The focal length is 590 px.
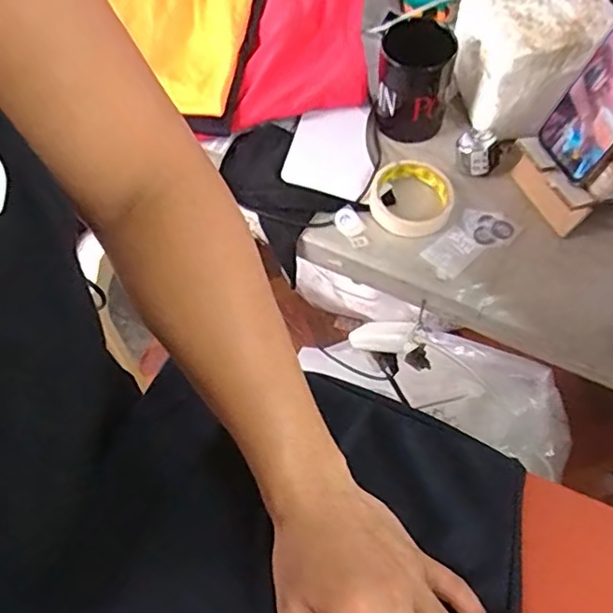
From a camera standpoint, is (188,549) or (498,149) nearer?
(188,549)

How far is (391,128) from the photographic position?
2.463 ft

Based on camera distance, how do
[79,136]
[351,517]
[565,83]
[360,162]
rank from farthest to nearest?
1. [360,162]
2. [565,83]
3. [351,517]
4. [79,136]

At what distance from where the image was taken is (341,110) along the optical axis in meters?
0.764

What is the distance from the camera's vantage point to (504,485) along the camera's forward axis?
0.390m

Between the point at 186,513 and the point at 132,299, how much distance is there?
0.144m

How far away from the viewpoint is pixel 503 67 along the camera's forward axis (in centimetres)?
67.3

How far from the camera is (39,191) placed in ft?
0.833

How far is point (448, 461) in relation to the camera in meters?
0.402

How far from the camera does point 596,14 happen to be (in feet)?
2.204

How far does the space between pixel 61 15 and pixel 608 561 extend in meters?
0.422

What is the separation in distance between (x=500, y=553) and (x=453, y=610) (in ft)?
0.198

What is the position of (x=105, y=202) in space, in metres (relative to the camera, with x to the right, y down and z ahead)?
(-0.106, -0.052, 0.331)

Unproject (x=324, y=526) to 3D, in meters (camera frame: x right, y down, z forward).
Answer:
(0.011, 0.131, 0.332)

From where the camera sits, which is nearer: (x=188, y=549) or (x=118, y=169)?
(x=118, y=169)

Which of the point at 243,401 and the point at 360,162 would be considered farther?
the point at 360,162

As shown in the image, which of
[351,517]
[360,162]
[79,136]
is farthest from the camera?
[360,162]

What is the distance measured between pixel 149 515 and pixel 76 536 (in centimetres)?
4.6

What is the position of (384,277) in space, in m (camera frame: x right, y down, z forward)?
(0.087, -0.027, 0.665)

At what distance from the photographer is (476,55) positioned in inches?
28.48

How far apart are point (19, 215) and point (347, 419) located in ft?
0.829

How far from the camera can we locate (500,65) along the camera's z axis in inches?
26.59

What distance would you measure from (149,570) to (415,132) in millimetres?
584
